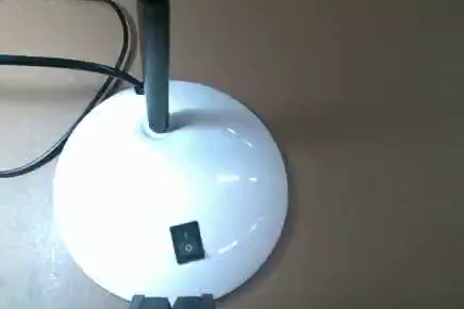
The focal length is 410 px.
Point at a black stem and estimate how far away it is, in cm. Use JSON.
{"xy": [155, 66], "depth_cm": 17.0}
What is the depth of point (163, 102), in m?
0.204
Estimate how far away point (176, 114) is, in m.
0.249
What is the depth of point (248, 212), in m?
0.242
